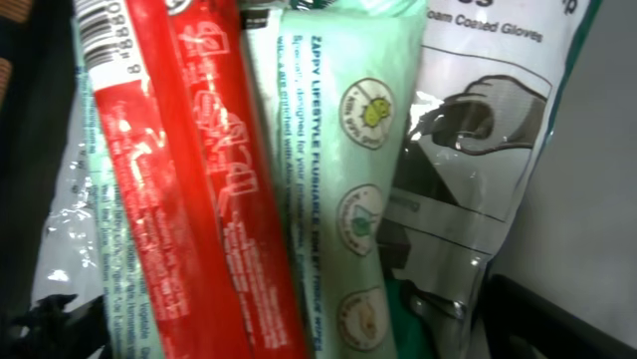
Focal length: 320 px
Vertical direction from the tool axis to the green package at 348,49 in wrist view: Up.
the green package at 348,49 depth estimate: 0.066 metres.
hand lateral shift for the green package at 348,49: Right by 0.007 metres.
